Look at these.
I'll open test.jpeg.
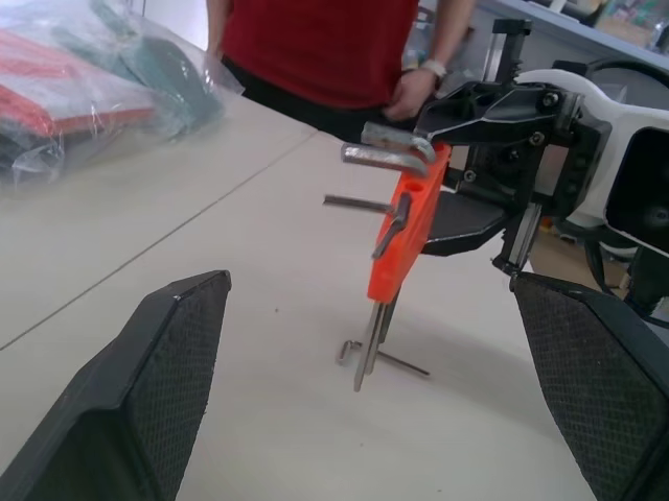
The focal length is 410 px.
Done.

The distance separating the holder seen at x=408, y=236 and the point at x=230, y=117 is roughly 60 cm.
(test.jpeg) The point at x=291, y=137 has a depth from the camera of 69 cm.
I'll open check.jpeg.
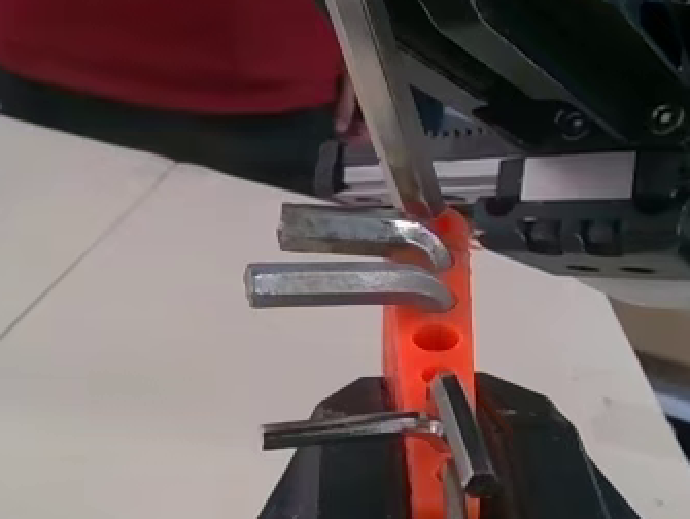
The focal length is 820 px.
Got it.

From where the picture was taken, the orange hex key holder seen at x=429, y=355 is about 8 cm away.
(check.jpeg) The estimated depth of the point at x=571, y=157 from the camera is 11 cm.
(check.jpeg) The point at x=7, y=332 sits 40 cm from the camera.
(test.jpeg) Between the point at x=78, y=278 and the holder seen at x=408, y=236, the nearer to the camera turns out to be the holder seen at x=408, y=236.
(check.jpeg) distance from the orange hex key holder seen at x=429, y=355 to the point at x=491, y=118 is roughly 4 cm
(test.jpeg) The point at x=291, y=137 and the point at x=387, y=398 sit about 52 cm from each other.
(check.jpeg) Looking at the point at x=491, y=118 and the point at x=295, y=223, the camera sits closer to the point at x=295, y=223.
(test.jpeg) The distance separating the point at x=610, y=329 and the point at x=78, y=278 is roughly 29 cm.
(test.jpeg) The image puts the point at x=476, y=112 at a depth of 15 cm.
